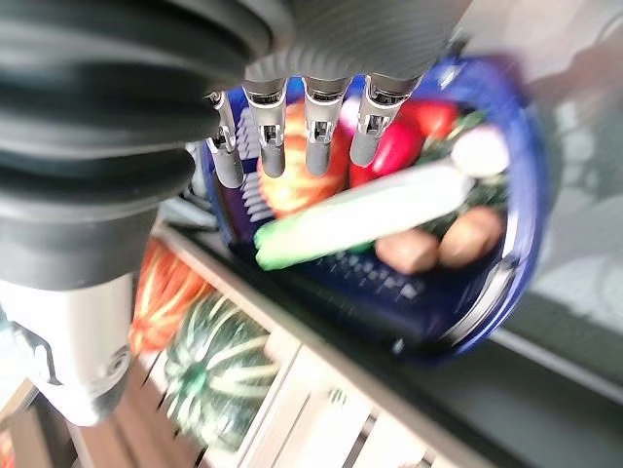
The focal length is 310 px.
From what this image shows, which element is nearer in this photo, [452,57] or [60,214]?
[60,214]

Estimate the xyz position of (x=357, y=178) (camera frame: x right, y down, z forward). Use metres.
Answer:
(0.108, -0.120, 0.511)

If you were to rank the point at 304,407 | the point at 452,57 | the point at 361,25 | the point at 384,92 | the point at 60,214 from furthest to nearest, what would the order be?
the point at 304,407 > the point at 452,57 > the point at 384,92 > the point at 361,25 > the point at 60,214

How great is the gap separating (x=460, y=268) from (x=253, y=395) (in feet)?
1.12

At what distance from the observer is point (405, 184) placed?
0.44 meters

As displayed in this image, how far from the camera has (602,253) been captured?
1.740 feet

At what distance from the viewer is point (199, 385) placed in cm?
43.9

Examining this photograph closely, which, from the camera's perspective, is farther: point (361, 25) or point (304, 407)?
point (304, 407)

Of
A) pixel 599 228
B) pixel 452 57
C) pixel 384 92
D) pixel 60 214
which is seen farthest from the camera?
pixel 599 228

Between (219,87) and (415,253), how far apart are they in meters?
0.46

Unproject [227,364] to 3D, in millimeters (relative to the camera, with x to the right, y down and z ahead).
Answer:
(-87, 152, 420)

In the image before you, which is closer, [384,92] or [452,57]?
[384,92]

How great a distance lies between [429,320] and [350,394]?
157 millimetres

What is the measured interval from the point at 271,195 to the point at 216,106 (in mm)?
423

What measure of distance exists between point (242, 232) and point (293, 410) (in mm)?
334

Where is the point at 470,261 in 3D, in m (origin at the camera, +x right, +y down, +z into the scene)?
(0.250, 0.015, 0.435)

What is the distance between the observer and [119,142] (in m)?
0.05

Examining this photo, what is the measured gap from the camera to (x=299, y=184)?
1.651ft

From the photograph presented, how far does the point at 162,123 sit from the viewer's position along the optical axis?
0.169 feet

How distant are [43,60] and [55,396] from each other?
0.213 feet

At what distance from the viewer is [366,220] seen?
1.457ft

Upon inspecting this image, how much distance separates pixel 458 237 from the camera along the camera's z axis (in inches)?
17.28

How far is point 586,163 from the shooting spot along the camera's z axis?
0.51 meters
